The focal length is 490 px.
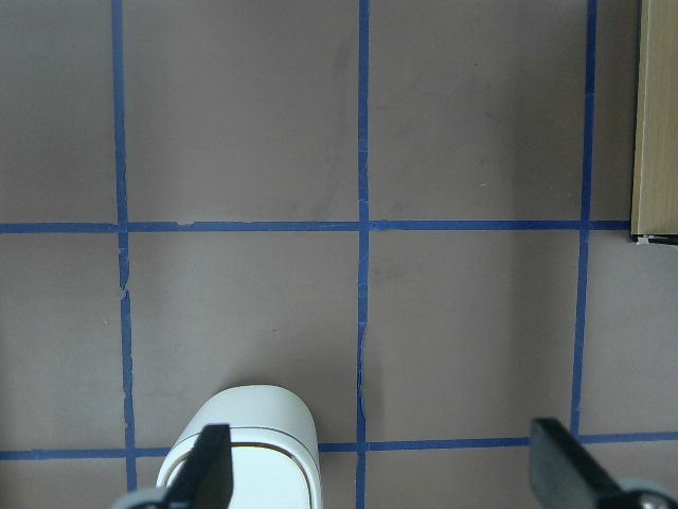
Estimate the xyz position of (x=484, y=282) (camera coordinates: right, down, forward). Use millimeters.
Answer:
(145, 33, 511)

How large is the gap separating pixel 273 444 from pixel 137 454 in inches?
8.57

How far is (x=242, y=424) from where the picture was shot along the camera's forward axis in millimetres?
401

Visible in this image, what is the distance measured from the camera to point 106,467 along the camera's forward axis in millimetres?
510

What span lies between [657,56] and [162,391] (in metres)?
0.602

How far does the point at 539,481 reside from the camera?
13.8 cm

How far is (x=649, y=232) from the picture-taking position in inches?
19.53

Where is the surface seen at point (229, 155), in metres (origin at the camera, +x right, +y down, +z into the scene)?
(-0.114, -0.095, 0.483)

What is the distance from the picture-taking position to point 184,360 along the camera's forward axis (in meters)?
0.504

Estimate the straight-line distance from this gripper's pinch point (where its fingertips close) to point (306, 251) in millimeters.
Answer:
347

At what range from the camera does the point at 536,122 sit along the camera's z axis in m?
0.496

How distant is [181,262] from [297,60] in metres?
0.230

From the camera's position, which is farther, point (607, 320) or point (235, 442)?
point (607, 320)

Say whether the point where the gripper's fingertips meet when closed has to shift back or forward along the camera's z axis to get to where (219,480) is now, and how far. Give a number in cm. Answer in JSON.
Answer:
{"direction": "back", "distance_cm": 2.9}

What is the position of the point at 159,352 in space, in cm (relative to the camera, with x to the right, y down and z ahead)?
(-19.1, 10.4, 50.2)

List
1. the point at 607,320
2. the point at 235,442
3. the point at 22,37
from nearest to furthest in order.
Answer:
the point at 235,442
the point at 22,37
the point at 607,320

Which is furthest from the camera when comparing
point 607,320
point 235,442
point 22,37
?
point 607,320

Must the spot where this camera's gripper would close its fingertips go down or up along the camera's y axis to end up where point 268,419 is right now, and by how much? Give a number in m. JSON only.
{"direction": "down", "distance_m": 0.083}

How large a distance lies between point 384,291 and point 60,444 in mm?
372

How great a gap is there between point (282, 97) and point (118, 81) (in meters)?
0.157

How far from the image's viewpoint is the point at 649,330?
0.526 metres

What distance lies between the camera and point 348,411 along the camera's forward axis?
518 millimetres

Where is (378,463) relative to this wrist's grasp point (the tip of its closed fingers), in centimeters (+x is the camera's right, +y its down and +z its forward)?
(2.5, 16.8, 36.5)

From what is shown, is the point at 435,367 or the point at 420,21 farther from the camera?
the point at 435,367

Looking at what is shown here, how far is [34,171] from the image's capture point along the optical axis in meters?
0.475

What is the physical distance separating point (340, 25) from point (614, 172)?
31.6 cm

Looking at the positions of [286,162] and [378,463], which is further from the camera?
[378,463]
